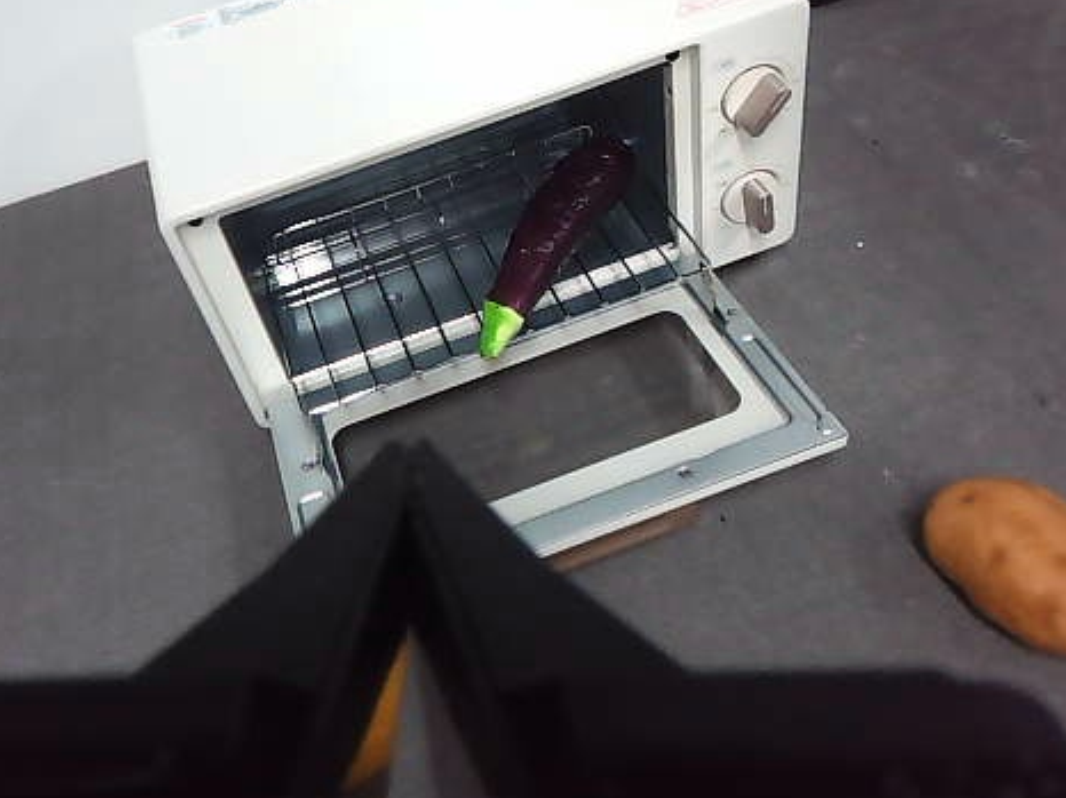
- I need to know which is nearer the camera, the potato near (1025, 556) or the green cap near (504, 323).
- The potato
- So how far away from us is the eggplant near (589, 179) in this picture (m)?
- 0.611 m
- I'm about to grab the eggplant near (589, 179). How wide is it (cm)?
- 3.6 cm
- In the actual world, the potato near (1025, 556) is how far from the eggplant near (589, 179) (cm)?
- 28.7 cm
